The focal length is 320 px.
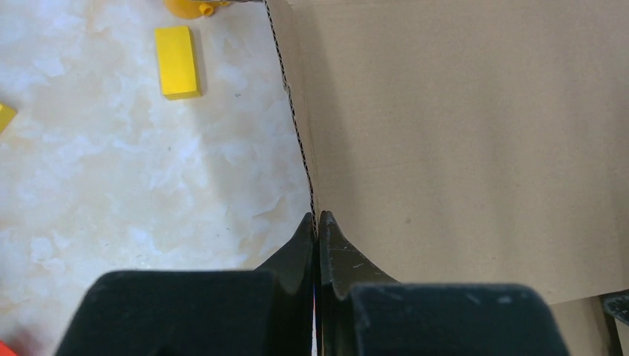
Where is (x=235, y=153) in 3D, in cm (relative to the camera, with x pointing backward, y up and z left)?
(-23.9, 1.9, 6.3)

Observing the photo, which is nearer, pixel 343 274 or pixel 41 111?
pixel 343 274

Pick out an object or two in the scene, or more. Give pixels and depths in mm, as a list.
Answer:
- box (460,133): 205 mm
- yellow block (179,51): 229 mm

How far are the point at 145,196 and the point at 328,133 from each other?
0.139m

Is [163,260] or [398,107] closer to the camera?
[398,107]

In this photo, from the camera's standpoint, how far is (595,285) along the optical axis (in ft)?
0.712

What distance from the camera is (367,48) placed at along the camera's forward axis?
209mm

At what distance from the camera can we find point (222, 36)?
24.7 cm

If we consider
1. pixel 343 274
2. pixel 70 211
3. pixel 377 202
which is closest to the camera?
pixel 343 274

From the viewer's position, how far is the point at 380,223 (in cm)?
20.1

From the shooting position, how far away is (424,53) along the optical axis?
8.19 inches

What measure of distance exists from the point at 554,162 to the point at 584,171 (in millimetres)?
24

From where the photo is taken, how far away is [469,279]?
0.209m

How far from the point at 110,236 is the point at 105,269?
0.023 meters

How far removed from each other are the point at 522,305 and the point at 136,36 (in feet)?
0.942

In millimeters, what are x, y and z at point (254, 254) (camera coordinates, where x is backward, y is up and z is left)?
(-233, -56, 48)

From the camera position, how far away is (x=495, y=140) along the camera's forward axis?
0.207m

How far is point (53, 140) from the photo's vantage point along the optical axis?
0.739 feet
